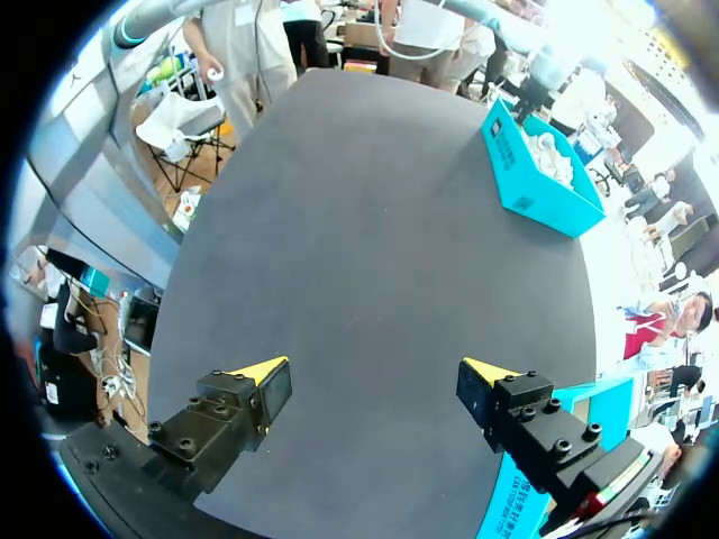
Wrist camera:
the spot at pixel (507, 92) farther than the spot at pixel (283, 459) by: 1523 mm.
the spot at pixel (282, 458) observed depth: 250 mm.
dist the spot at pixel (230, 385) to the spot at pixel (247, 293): 302 mm.
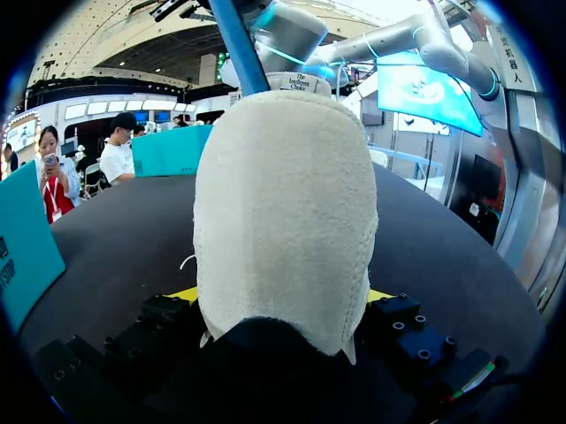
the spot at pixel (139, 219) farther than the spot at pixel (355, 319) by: 170 mm.
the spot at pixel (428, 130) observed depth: 2558 mm.
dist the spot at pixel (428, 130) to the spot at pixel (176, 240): 4231 mm.
